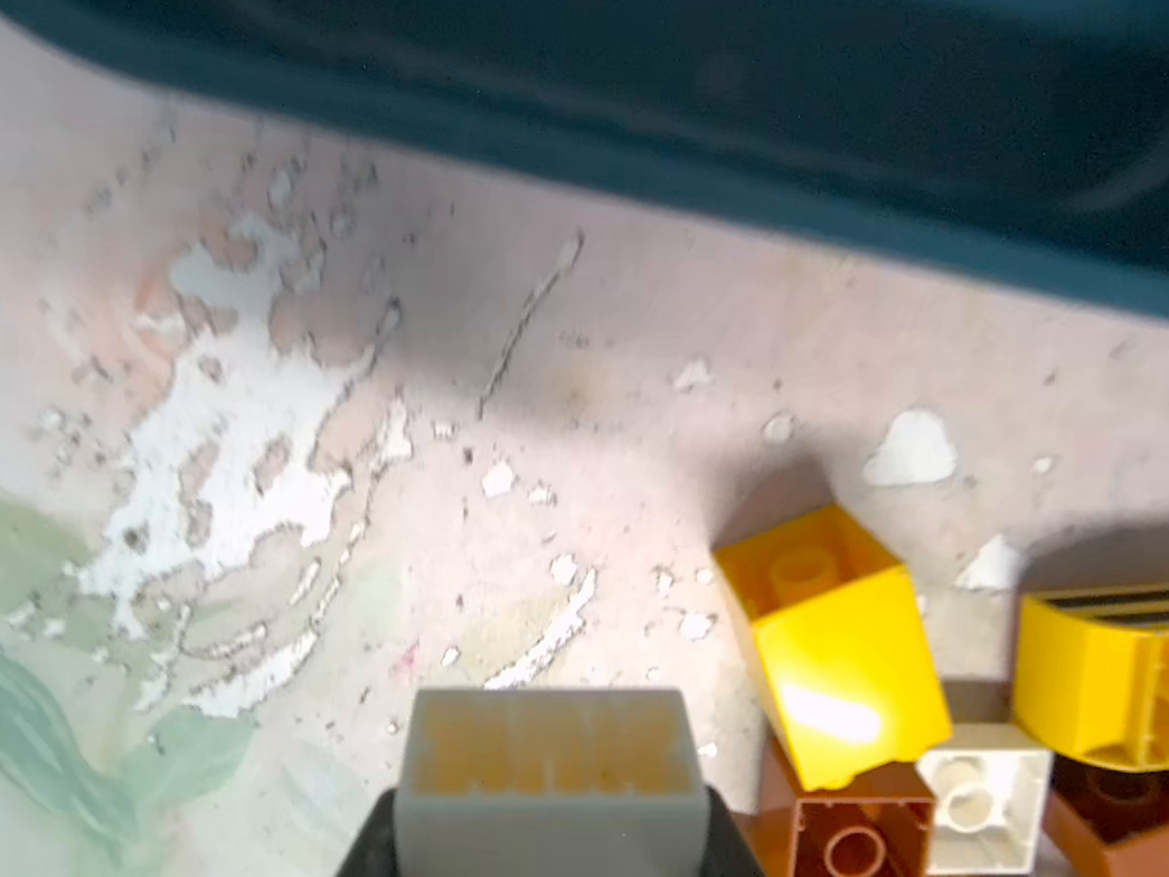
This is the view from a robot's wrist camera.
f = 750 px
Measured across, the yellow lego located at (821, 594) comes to 3.3 cm.
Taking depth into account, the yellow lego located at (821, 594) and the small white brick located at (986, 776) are 8.1 cm apart.
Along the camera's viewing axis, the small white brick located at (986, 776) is 18.0 cm out.
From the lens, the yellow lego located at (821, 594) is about 14.4 cm away.
